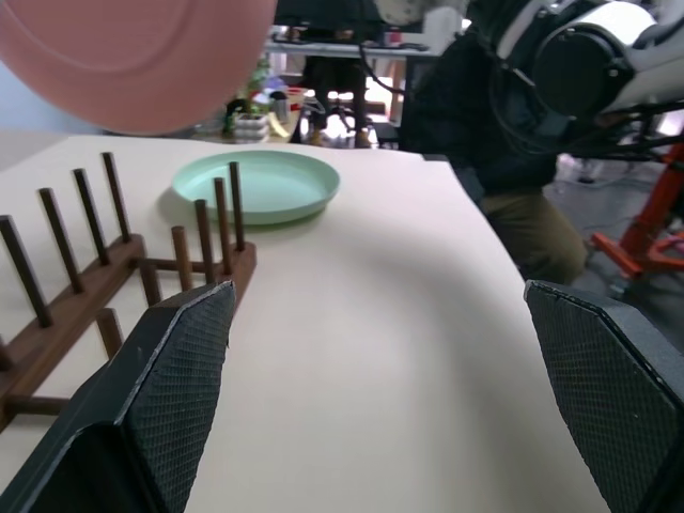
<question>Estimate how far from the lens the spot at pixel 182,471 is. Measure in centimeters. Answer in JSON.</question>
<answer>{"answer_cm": 7.0}</answer>
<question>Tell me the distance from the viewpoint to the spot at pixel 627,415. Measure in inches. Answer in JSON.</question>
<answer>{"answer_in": 2.6}</answer>
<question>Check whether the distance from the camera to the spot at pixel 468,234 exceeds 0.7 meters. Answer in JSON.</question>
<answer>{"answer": false}</answer>
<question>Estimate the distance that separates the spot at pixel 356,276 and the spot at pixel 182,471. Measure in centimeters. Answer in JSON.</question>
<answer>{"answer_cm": 30.4}</answer>
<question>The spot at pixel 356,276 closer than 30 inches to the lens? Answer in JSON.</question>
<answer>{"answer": true}</answer>
